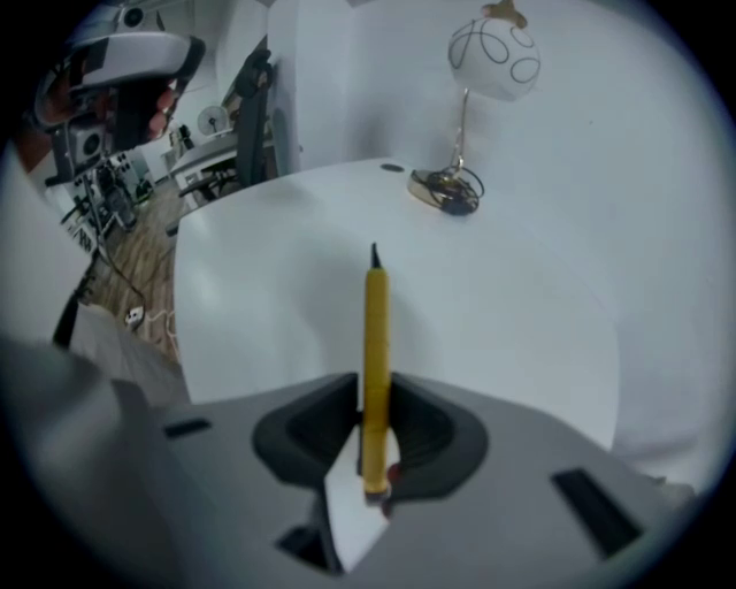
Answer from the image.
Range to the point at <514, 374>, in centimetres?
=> 13.7
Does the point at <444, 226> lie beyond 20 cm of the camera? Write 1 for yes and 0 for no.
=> 1
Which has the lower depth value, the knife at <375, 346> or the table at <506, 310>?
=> knife
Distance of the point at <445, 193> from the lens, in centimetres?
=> 28.6
